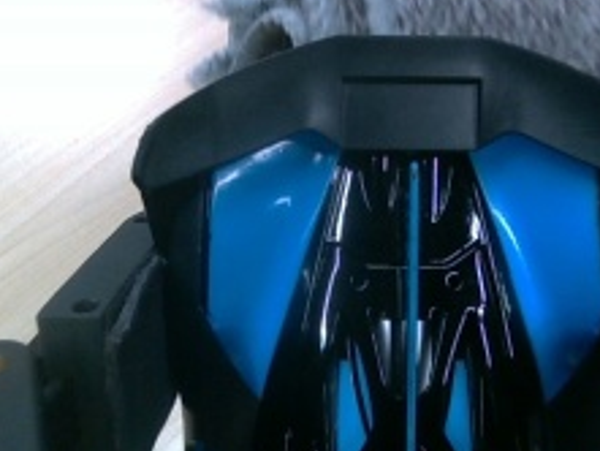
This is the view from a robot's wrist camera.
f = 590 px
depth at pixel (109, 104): 28.9 cm
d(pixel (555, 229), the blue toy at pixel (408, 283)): 1.9 cm
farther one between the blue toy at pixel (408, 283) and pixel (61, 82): pixel (61, 82)
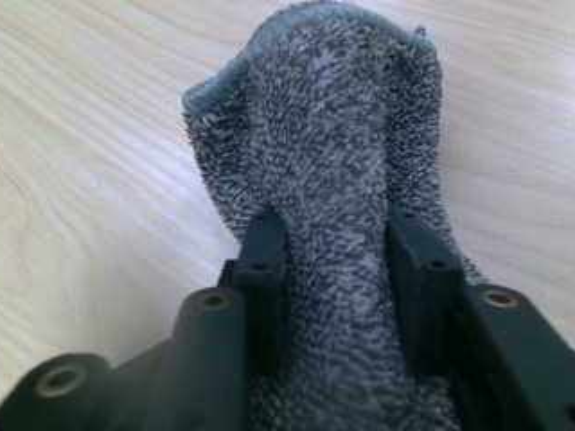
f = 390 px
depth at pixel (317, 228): 8.7 cm
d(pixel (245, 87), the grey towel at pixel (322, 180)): 3.5 cm
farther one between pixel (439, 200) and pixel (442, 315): pixel (439, 200)
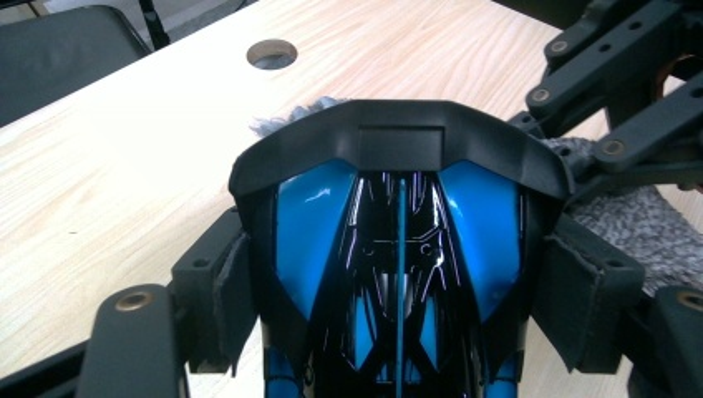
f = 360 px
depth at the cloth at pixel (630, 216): 10.8 cm
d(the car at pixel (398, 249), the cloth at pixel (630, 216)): 8.3 cm
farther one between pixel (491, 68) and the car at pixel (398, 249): pixel (491, 68)
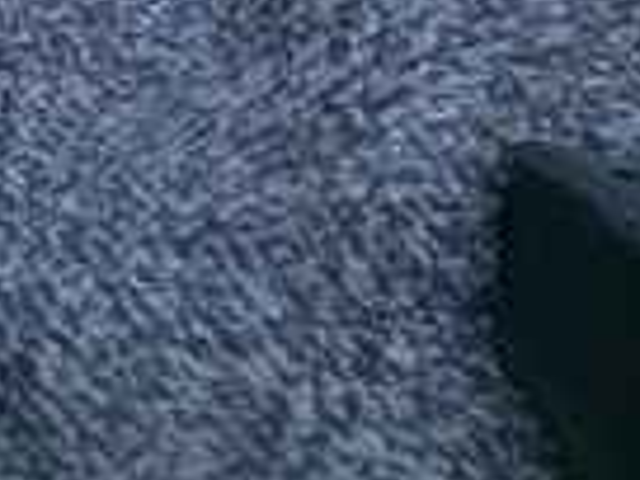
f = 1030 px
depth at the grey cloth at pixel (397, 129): 9.2 cm
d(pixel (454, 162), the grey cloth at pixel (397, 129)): 0.5 cm
